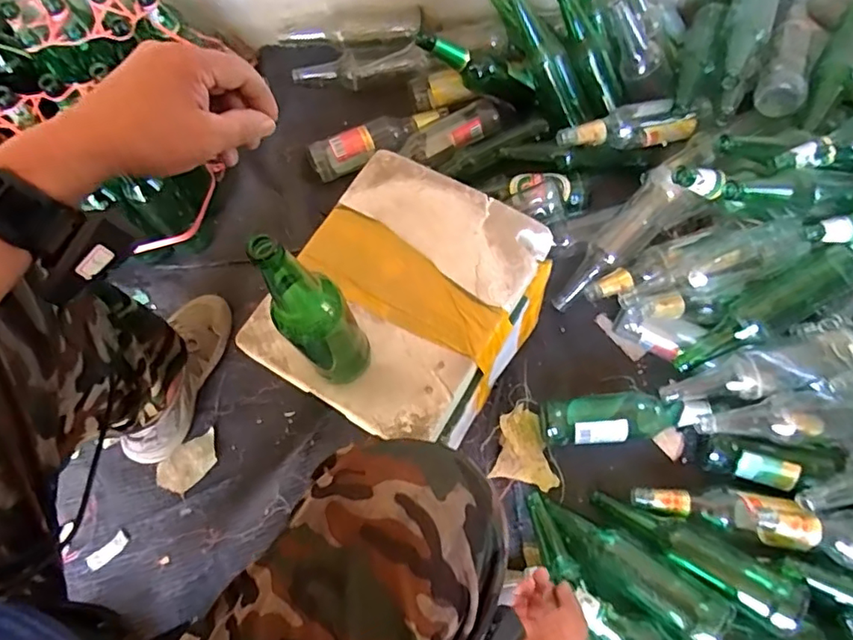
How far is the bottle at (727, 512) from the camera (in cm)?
74.1
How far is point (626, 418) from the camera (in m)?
0.781
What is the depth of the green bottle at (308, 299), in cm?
52.9
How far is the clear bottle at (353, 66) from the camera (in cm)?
101.2
